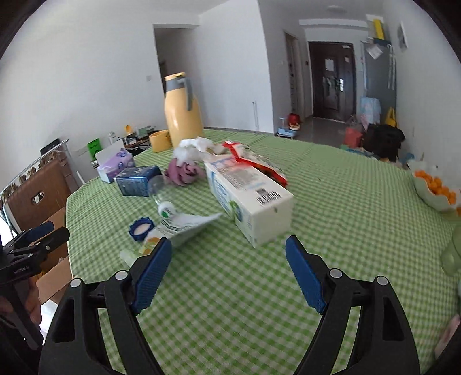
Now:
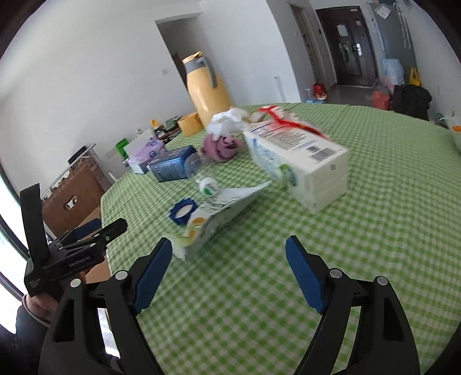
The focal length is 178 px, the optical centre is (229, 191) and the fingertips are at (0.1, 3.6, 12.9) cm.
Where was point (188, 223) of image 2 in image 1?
[145, 240]
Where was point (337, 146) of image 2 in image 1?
[285, 190]
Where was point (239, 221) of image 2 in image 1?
[189, 245]
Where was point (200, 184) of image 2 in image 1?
[159, 206]
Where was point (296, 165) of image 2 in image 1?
[242, 204]
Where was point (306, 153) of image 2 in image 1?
[254, 194]
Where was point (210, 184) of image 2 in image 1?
[168, 208]
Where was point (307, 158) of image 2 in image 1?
[254, 199]
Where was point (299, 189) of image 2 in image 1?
[243, 225]
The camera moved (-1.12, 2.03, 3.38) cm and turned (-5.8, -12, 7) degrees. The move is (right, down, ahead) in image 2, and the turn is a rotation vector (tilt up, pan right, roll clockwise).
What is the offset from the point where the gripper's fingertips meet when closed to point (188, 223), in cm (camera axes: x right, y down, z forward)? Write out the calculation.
Same point in image 1: (145, 240)
Lens distortion: too large to triangulate
Estimated depth ≈ 28.4 cm
Right of the camera ≈ -6.6 cm
Down from the camera ≈ 5.3 cm
From the fingertips = (right, down, depth) - fingertips = (-6.6, 5.3, 28.4) - (0.1, 3.6, 12.9) = (-6.7, 1.7, 15.5) cm
Between the fingers? no
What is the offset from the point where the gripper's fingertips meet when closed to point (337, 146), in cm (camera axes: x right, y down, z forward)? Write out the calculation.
Same point in image 1: (285, 190)
Lens distortion: too large to triangulate
Estimated depth ≈ 19.4 cm
Right of the camera ≈ 14.0 cm
Down from the camera ≈ -5.8 cm
From the fingertips = (right, down, depth) - fingertips = (14.0, -5.8, 19.4) - (0.1, 3.6, 12.9) = (13.9, -9.4, 6.5) cm
Between the fingers? no
